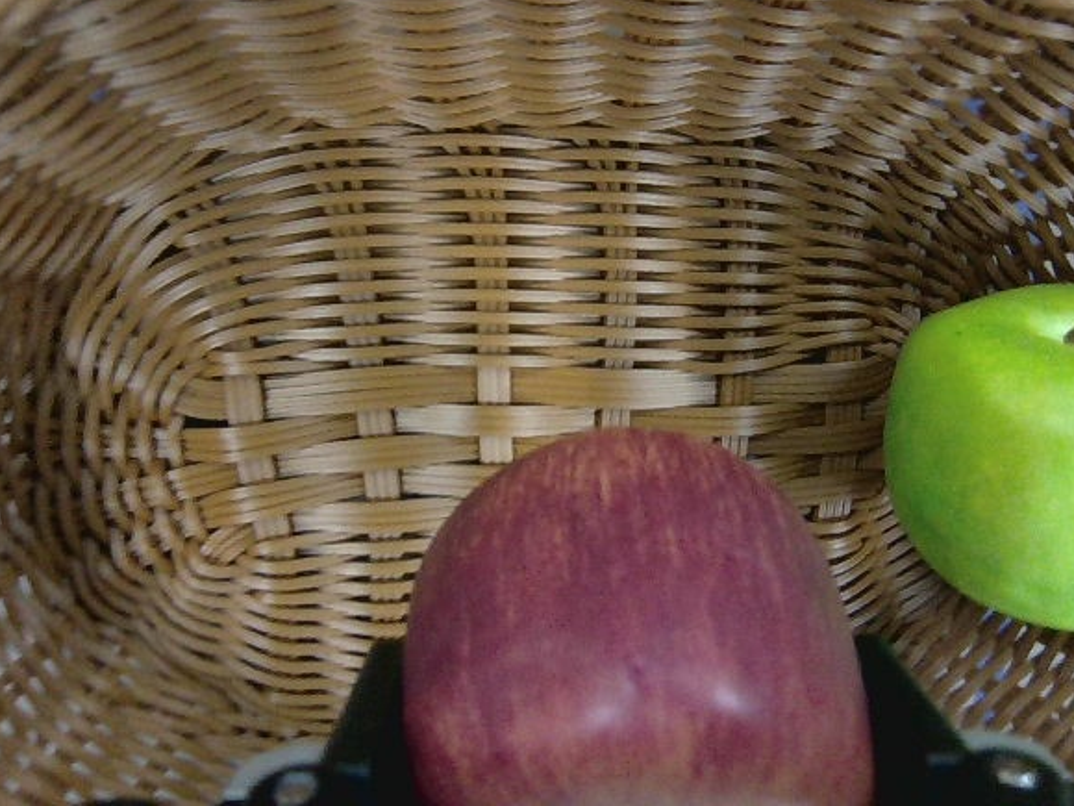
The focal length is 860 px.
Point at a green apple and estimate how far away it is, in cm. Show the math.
Pixel: (1019, 397)
Endpoints: (1016, 289), (1016, 617)
Size in the image = 617 - 289 = 328 px
Physical size ≈ 7.6 cm
Depth = focal length * physical size / size in the image = 860 * 7.6 / 328 = 19.9 cm
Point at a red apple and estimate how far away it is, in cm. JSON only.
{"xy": [632, 634], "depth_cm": 11.6}
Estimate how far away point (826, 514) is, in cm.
24.6
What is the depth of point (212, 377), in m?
0.210
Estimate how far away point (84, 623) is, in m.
0.215
